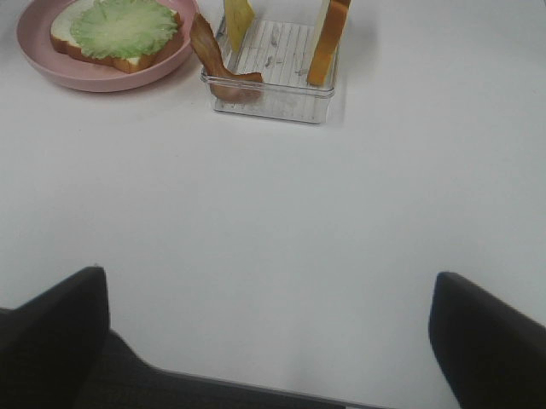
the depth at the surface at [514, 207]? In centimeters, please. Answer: ~39.3 centimeters.
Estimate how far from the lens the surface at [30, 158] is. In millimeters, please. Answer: ~413 millimeters.
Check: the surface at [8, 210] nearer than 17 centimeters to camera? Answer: No.
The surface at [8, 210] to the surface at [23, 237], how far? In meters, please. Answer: ~0.034 meters.
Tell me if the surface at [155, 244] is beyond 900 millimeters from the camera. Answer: No.
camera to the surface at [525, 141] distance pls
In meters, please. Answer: ~0.439 meters.
